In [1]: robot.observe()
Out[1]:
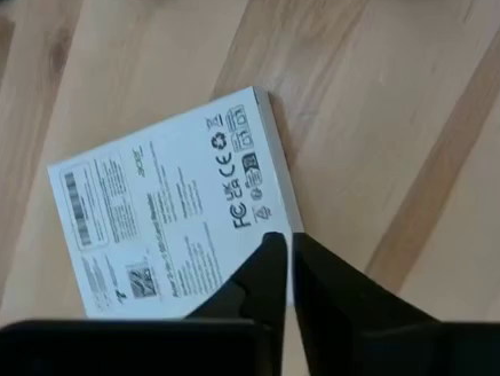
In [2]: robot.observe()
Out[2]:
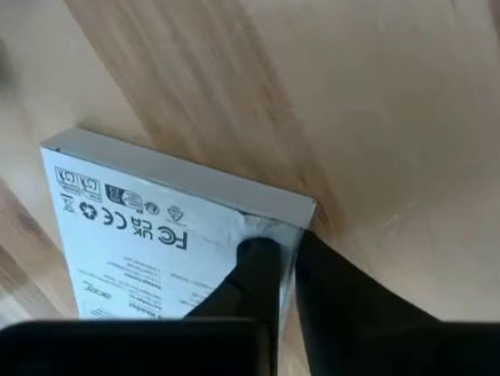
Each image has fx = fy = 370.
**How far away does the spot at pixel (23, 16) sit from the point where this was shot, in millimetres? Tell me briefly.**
Looks like 84 millimetres.

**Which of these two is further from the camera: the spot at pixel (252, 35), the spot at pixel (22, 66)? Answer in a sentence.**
The farther one is the spot at pixel (22, 66).

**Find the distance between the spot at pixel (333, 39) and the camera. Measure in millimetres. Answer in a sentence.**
I'd say 63 millimetres.

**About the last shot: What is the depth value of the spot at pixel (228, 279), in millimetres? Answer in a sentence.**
The depth is 75 millimetres.

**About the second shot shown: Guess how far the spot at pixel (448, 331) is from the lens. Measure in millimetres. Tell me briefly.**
Somewhere near 35 millimetres.

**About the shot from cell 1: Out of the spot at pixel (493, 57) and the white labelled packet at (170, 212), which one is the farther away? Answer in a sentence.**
My answer is the white labelled packet at (170, 212).

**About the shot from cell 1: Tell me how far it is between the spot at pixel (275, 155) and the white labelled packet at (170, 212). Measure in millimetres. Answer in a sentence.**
I get 53 millimetres.

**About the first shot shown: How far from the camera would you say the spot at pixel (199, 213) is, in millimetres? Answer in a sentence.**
I'd estimate 156 millimetres.

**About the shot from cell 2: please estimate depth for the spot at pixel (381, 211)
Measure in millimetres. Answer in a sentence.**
It's roughly 78 millimetres from the lens.

